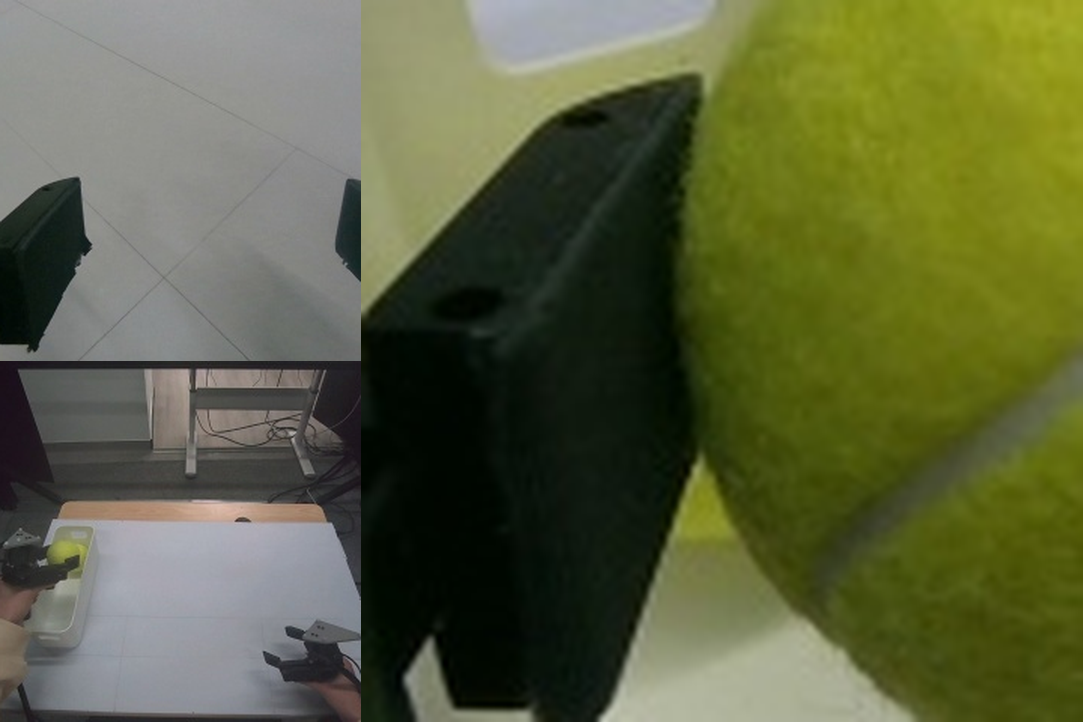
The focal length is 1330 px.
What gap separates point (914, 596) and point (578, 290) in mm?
28

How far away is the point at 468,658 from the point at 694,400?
0.024 m

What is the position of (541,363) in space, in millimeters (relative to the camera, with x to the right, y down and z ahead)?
(-10, 0, 81)

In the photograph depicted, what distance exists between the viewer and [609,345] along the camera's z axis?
0.295 ft

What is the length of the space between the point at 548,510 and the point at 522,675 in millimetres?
11

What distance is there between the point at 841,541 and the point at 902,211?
22 mm

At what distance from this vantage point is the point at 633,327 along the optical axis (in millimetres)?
94

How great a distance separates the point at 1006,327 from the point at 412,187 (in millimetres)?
189

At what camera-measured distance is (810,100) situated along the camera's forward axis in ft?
0.276

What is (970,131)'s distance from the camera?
75 mm

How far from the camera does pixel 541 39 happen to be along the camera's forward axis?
1.050ft

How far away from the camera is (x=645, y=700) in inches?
9.15

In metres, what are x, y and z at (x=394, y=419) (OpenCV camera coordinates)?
(-0.018, 0.003, 0.083)

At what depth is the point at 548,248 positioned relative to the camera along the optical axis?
8.7cm

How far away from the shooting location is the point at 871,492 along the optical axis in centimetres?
8.2

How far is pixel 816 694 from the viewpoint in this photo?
0.228m

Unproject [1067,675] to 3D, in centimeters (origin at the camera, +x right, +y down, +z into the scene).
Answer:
(2.1, 1.9, 7.8)
